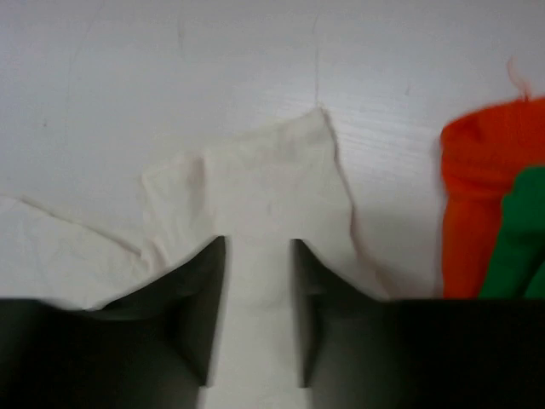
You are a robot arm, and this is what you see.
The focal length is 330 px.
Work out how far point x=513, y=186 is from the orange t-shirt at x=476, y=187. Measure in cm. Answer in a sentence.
The distance separating point x=513, y=186 and the orange t-shirt at x=476, y=187 is roughly 1.8 centimeters.
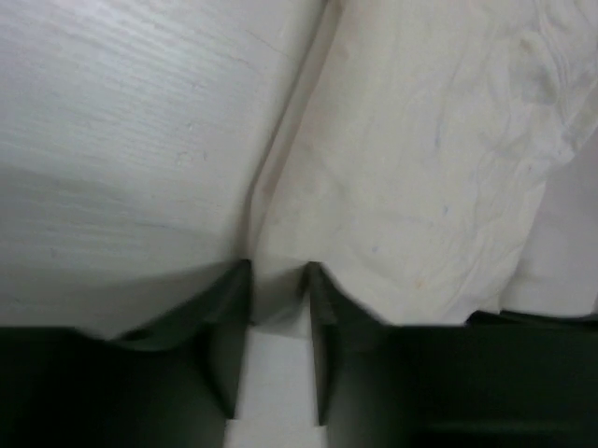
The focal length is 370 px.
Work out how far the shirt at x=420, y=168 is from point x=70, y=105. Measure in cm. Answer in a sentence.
The distance separating the shirt at x=420, y=168 and point x=70, y=105 is roughly 15.9 centimeters.
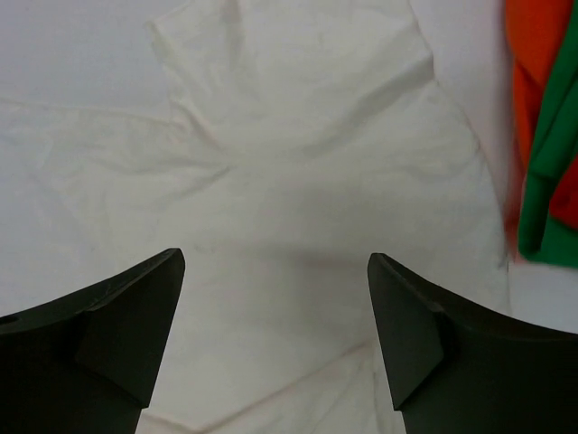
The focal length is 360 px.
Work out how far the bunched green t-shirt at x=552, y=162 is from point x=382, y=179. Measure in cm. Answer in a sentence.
The distance separating the bunched green t-shirt at x=552, y=162 and point x=382, y=179 is roughly 10.1 centimeters.
